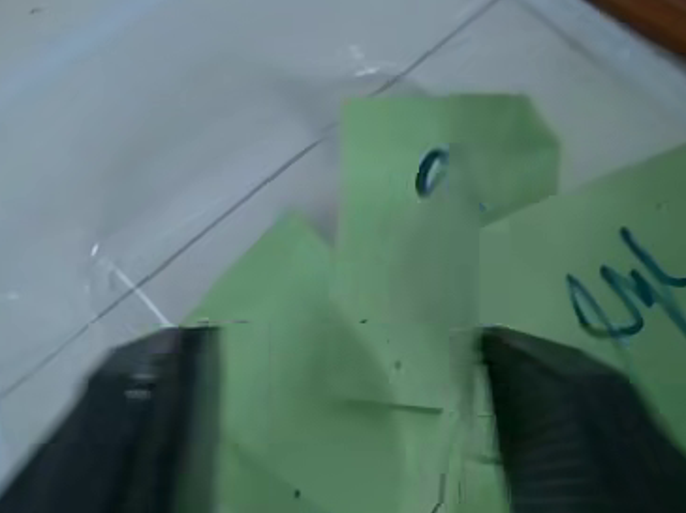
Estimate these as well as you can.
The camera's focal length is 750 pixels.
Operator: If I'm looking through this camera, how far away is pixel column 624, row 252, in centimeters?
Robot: Somewhere near 12.9 centimeters.
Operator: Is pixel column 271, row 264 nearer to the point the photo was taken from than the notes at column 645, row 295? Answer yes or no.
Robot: no
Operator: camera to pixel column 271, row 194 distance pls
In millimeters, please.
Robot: It's 216 millimeters away.
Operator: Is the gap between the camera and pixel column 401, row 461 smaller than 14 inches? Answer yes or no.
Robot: yes
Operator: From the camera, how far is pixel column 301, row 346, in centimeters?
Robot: Somewhere near 16.2 centimeters.
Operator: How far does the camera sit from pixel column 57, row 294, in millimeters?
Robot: The camera is 219 millimeters from pixel column 57, row 294.
